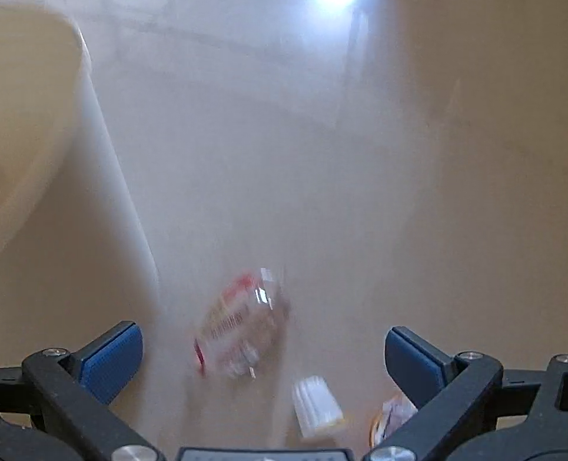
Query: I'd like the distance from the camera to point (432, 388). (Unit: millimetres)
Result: ~97 millimetres.
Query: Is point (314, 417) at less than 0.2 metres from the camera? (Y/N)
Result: N.
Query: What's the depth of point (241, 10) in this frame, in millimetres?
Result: ~659 millimetres.
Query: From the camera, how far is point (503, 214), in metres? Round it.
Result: ~0.47 metres.
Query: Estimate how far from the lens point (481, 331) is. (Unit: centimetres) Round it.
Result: ~40 centimetres.
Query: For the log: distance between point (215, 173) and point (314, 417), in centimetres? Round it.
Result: ~28 centimetres.
